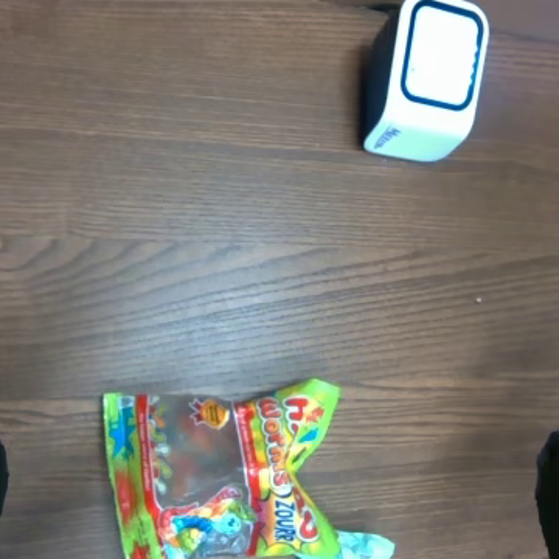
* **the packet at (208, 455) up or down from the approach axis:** Down.
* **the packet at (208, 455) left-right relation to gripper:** Left.
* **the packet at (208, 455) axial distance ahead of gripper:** 195 mm.
